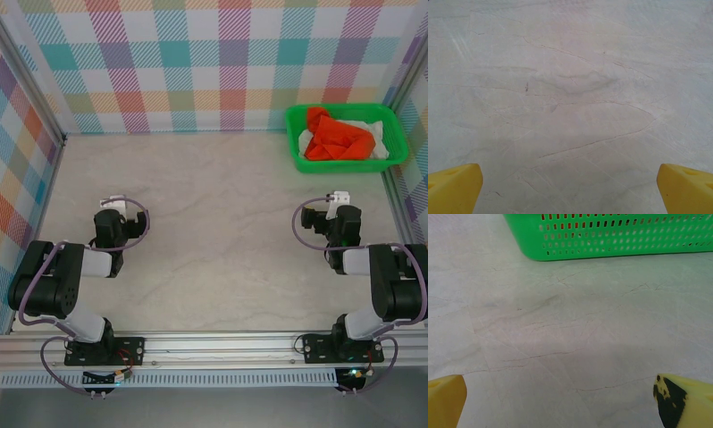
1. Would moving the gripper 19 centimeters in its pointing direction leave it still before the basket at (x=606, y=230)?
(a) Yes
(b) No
(b) No
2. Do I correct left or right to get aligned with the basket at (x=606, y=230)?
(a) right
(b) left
(a) right
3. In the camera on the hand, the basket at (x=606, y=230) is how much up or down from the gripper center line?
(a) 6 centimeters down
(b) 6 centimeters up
(b) 6 centimeters up
